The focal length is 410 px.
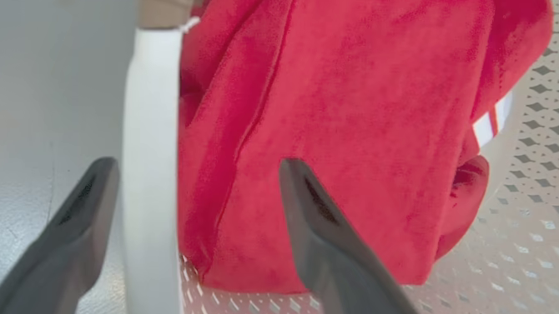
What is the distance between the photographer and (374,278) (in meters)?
0.078

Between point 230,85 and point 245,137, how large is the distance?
0.018 meters

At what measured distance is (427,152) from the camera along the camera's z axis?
15.4cm

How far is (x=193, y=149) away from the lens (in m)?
0.137

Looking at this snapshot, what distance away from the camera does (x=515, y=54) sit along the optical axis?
14.9cm

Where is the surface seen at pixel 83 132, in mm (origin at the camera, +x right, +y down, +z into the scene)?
(-99, -12, 194)

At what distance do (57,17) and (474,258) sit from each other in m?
0.265

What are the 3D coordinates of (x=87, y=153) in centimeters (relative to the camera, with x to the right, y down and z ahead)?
(-9.9, -0.2, 19.8)

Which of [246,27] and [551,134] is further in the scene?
[551,134]

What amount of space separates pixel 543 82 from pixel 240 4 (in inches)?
8.53

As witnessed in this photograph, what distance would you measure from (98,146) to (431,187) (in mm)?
152

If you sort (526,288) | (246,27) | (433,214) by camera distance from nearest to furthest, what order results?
1. (246,27)
2. (433,214)
3. (526,288)

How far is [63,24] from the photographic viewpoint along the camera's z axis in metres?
0.175

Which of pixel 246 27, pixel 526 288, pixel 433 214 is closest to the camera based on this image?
pixel 246 27

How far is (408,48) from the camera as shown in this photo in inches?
5.72

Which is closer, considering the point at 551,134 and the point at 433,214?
the point at 433,214

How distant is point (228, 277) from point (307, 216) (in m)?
0.088

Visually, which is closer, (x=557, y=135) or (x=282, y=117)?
(x=282, y=117)

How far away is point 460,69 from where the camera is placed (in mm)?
148

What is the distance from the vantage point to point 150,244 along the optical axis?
8.5cm

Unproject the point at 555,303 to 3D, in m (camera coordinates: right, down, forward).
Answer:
(0.137, 0.074, 0.238)

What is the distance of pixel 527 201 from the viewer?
284 millimetres

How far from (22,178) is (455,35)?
19.9cm
